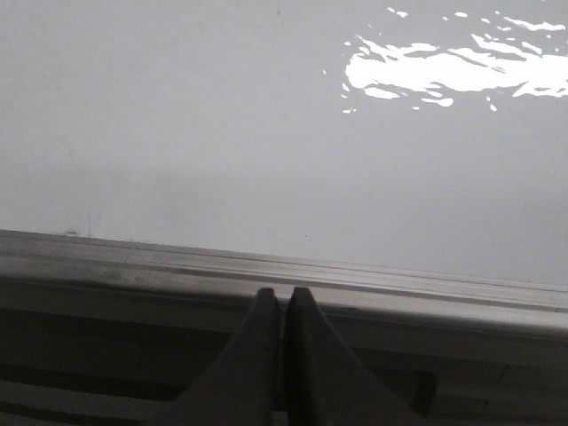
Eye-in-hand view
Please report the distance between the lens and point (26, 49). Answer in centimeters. 20.9
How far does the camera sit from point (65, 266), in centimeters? 18.5
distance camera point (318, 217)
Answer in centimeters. 18.9
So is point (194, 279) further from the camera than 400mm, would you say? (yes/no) no
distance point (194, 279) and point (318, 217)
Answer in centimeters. 5.8
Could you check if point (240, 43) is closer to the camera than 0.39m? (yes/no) yes
